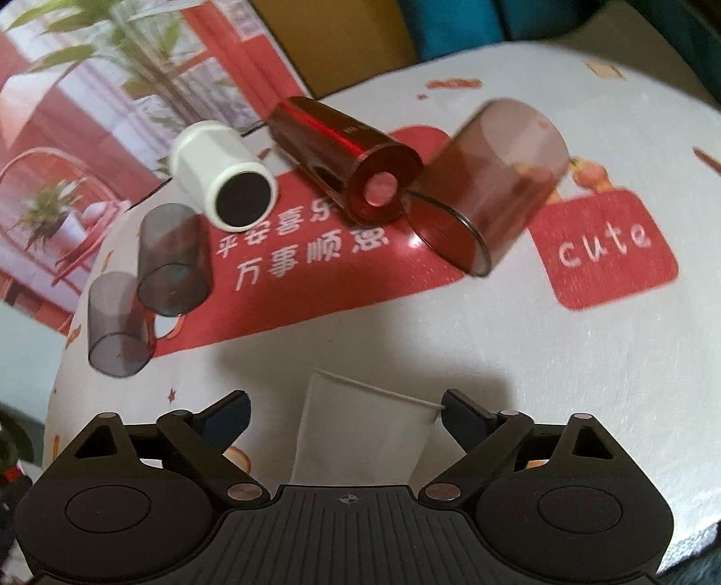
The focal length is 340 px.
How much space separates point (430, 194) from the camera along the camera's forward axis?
15.3 cm

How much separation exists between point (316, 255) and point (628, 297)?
0.715 ft

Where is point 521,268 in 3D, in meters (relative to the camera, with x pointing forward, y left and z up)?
(0.180, -0.103, 0.027)

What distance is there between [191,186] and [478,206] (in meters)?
0.256

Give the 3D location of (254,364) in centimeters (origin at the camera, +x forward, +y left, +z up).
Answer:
(23.2, 6.7, -3.6)

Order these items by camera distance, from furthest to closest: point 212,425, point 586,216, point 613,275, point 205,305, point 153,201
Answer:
point 153,201, point 205,305, point 586,216, point 613,275, point 212,425

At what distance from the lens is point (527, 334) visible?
0.535 ft

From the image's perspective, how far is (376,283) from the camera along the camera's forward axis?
0.718 feet

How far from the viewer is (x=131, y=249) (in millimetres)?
429

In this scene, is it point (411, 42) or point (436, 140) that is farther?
point (411, 42)

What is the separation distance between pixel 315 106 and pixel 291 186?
0.270 feet

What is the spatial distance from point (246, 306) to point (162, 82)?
0.566 m

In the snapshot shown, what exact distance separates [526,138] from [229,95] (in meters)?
0.612

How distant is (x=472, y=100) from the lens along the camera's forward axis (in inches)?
10.40

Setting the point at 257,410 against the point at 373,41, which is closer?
the point at 257,410

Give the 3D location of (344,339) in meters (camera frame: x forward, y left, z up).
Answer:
(0.210, 0.002, -0.016)

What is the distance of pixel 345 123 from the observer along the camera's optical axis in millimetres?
223

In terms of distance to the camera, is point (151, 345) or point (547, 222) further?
point (151, 345)

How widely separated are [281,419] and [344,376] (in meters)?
0.050

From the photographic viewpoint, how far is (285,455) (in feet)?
0.631

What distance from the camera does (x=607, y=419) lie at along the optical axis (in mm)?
125

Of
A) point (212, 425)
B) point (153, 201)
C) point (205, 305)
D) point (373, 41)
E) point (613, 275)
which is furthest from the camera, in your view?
point (153, 201)

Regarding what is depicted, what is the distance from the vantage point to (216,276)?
0.294 metres
